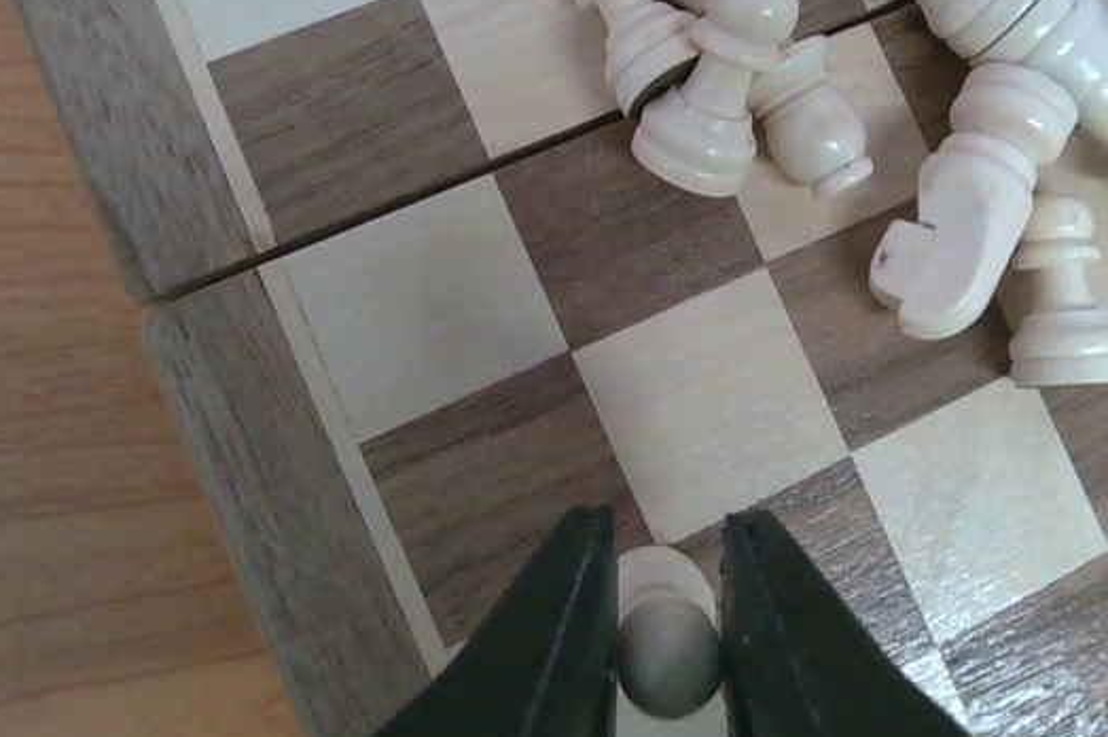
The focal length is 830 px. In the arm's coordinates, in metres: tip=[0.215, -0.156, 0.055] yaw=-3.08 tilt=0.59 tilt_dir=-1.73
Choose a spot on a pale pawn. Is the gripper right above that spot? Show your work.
Pale pawn: pixel (1064, 344)
Going straight down, the gripper lands at: (655, 539)
Error right in the picture ≈ 0.055 m
Error up in the picture ≈ 0.026 m
Picture right, in the arm's axes = (cos(yaw), sin(yaw)) = (cos(-3.08), sin(-3.08)) = (-0.998, -0.062)
Picture up, in the arm's axes = (-sin(yaw), cos(yaw)) = (0.062, -0.998)
Move = error right * picture right + error up * picture up = 0.055 * (-0.998, -0.062) + 0.026 * (0.062, -0.998) = (-0.053, -0.029) m
Goal = tip + move = (0.215, -0.156) + (-0.053, -0.029) = (0.162, -0.185) m
Length of the move = sqrt((-0.053)^2 + (-0.029)^2) = 0.060 m
Lined up (within 0.02 m)? 0.060 >= 0.02, so no
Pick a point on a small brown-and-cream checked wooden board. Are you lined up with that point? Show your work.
Small brown-and-cream checked wooden board: pixel (490, 331)
Going straight down, the gripper lands at: (655, 539)
Error right in the picture ≈ -0.022 m
Error up in the picture ≈ 0.027 m
Picture right, in the arm's axes = (cos(yaw), sin(yaw)) = (cos(-3.08), sin(-3.08)) = (-0.998, -0.062)
Picture up, in the arm's axes = (-sin(yaw), cos(yaw)) = (0.062, -0.998)
Move = error right * picture right + error up * picture up = -0.022 * (-0.998, -0.062) + 0.027 * (0.062, -0.998) = (0.024, -0.026) m
Goal = tip + move = (0.215, -0.156) + (0.024, -0.026) = (0.239, -0.182) m
Length of the move = sqrt(0.024^2 + (-0.026)^2) = 0.035 m
Lined up (within 0.02 m)? 0.035 >= 0.02, so no
